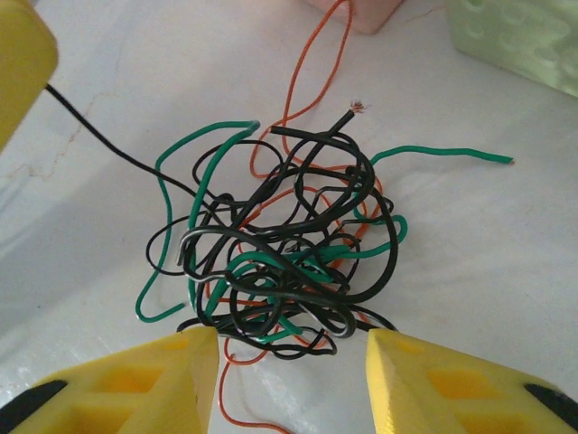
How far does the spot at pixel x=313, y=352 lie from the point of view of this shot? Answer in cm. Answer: 16.1 centimeters
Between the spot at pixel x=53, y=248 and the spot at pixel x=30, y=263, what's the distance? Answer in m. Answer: 0.031 meters
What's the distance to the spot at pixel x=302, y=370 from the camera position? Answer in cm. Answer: 16.5 centimeters
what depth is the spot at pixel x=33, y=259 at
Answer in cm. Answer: 28.3 centimeters
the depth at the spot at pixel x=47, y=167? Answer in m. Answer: 0.304 meters
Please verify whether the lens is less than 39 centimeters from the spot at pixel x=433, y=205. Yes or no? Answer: yes
